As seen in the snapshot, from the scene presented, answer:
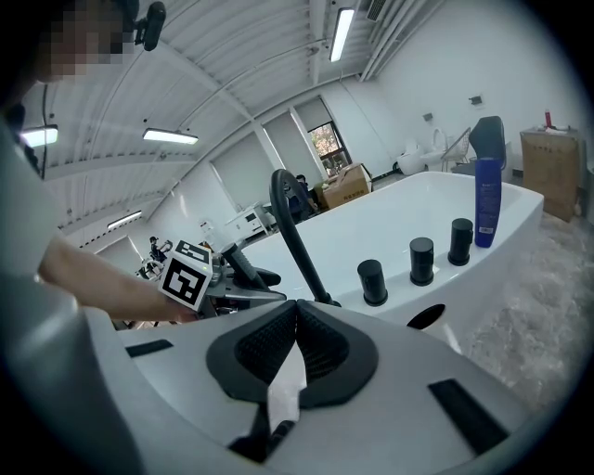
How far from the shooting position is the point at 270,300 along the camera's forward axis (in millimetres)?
216

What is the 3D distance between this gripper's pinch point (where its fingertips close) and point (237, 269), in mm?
152

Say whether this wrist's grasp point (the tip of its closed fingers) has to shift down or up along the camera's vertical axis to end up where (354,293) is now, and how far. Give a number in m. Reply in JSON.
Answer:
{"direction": "down", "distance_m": 0.076}

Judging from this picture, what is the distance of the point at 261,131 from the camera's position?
2951mm

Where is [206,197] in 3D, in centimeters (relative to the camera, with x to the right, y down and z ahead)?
(-269.4, -105.8, 359.4)

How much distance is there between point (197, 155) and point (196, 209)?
1609 mm

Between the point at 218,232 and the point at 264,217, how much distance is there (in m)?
1.657

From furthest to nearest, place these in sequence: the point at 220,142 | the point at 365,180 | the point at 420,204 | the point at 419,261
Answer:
1. the point at 220,142
2. the point at 365,180
3. the point at 420,204
4. the point at 419,261

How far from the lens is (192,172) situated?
3319 mm

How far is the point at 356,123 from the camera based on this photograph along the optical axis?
2731 mm

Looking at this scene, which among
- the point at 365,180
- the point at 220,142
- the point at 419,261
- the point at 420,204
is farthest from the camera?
the point at 220,142

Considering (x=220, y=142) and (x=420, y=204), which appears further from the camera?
(x=220, y=142)

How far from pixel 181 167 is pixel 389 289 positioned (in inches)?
191.95

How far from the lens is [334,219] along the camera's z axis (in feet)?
2.600

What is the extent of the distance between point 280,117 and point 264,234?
3.029 m

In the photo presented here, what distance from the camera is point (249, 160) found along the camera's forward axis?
330.7cm

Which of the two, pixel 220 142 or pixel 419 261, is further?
pixel 220 142

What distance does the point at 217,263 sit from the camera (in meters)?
0.226

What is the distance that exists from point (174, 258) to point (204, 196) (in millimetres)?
4444

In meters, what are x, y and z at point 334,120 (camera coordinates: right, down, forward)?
(0.853, -2.714, 2.767)

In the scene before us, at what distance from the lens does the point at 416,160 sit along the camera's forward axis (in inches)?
86.62

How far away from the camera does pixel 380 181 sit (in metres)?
2.976

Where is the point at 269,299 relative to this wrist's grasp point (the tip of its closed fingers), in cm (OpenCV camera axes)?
(-4.1, 5.5, 10.9)

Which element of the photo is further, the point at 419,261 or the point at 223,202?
the point at 223,202

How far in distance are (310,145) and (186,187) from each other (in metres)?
3.825

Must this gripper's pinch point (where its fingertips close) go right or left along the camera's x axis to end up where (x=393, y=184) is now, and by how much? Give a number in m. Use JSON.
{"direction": "right", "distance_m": 0.604}

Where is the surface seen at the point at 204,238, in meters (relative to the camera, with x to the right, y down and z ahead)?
(-3.047, 0.179, 4.036)
